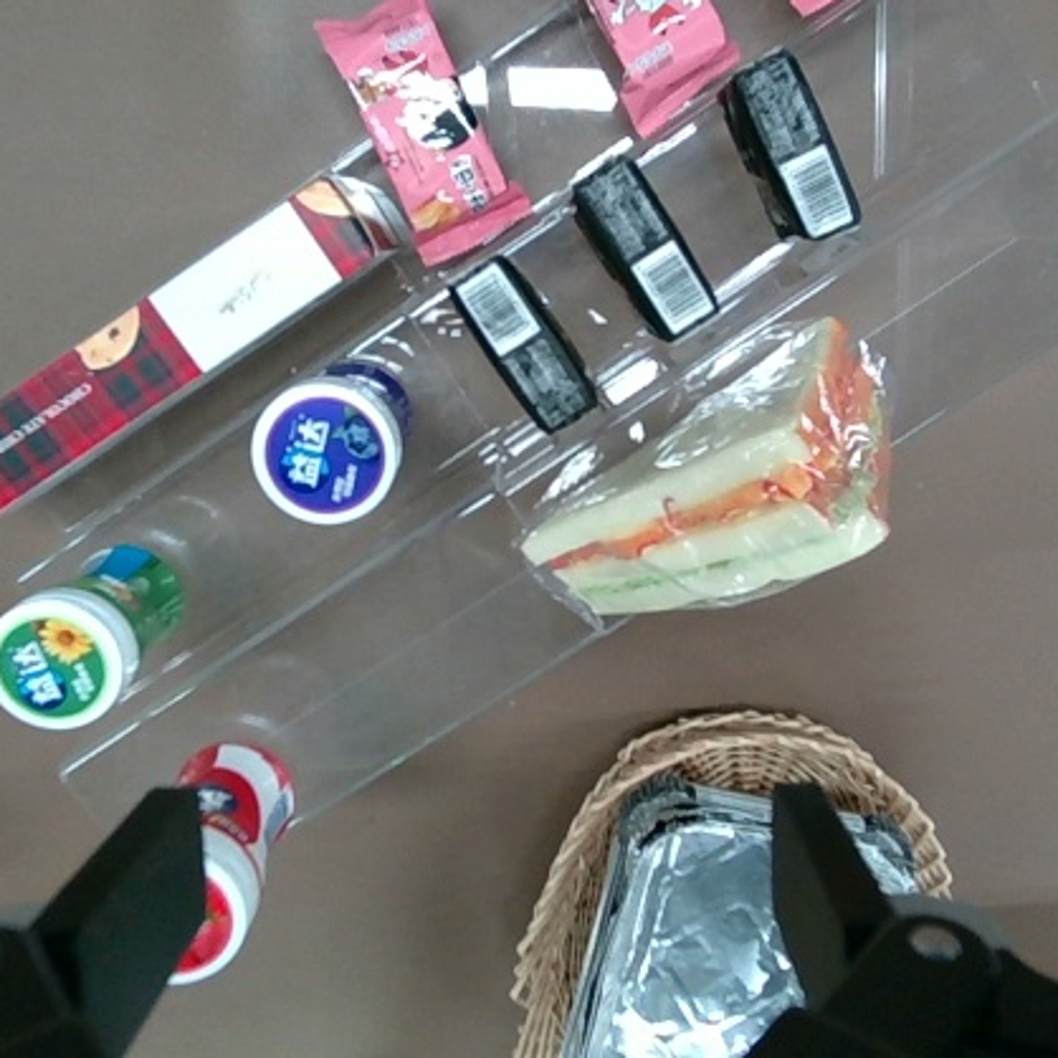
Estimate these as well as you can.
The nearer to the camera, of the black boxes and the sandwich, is the sandwich.
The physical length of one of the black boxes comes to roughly 7.2 cm.
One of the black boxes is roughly 3.2 cm across.
